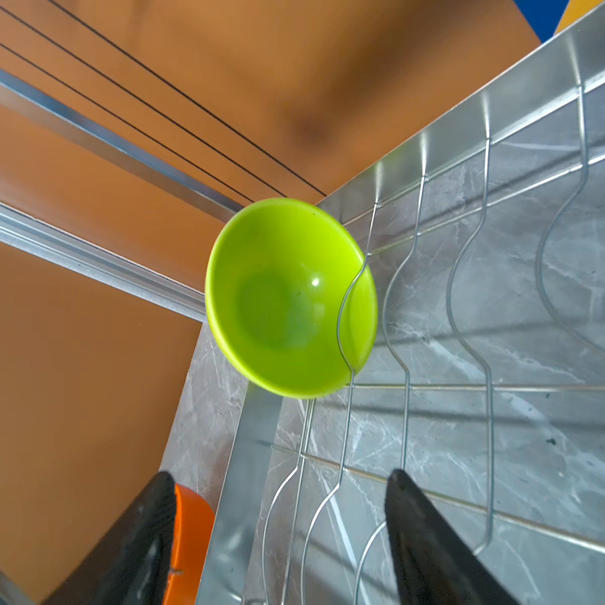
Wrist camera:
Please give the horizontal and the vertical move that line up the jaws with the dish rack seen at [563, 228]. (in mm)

Right: 143 mm and up: 40 mm

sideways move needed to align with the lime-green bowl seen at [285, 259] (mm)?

Right: 2 mm

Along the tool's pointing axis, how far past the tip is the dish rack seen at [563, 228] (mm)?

Roughly 107 mm

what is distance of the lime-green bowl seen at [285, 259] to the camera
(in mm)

Roughly 230 mm

